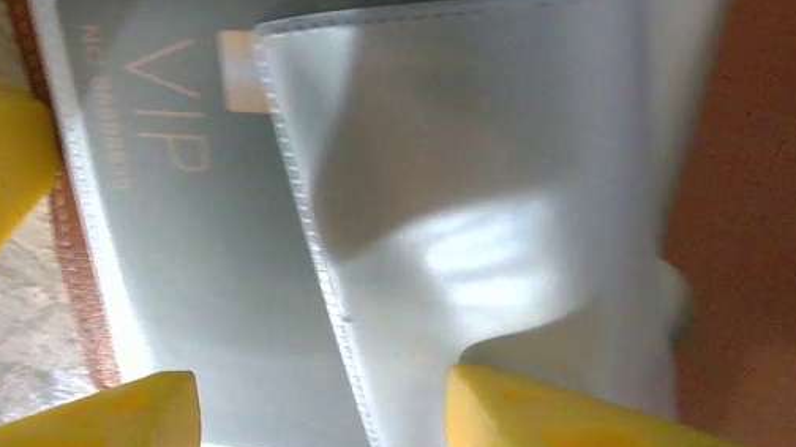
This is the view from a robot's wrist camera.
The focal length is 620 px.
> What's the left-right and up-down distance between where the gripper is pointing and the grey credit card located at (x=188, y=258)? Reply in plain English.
Correction is 22 mm left and 14 mm up.
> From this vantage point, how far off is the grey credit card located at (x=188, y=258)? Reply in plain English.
Estimated at 103 mm.
